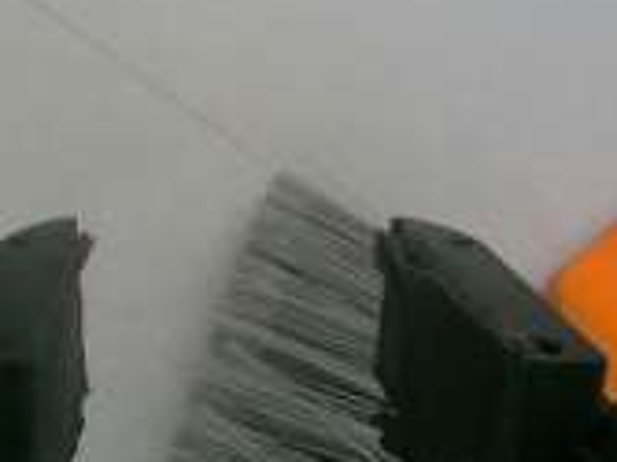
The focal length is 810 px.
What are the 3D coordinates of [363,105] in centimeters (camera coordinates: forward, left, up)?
(21.0, -1.3, 3.2)

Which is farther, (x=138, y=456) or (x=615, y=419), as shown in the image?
(x=138, y=456)

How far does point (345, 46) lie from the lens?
0.729 ft

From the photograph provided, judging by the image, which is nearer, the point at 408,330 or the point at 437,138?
the point at 408,330

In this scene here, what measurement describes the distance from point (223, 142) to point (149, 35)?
0.045m

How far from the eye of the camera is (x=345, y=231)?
18.6cm

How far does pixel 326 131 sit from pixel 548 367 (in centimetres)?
13.4

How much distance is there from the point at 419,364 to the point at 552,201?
0.112m

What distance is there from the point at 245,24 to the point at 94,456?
12.8cm

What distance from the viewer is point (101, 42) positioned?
21.6cm

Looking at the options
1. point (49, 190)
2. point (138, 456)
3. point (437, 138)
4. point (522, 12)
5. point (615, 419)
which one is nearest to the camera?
point (615, 419)

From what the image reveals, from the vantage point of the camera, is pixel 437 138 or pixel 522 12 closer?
pixel 437 138

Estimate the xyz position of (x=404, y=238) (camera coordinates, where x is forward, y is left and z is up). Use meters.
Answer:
(0.103, -0.011, -0.001)

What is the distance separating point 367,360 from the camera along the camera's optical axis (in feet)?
0.546

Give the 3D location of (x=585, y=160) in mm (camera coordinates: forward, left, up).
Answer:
(204, -64, 17)

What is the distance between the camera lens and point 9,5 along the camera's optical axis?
0.223 m

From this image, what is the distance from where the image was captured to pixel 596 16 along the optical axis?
237mm

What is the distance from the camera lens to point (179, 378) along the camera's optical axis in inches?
6.32

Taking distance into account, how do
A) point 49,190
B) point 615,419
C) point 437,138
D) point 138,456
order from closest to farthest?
1. point 615,419
2. point 138,456
3. point 49,190
4. point 437,138

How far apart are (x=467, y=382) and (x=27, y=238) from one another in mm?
54

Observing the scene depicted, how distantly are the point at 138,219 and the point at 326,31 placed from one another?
0.264 ft

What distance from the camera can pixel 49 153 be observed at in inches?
7.53

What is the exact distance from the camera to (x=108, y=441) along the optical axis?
0.151 m
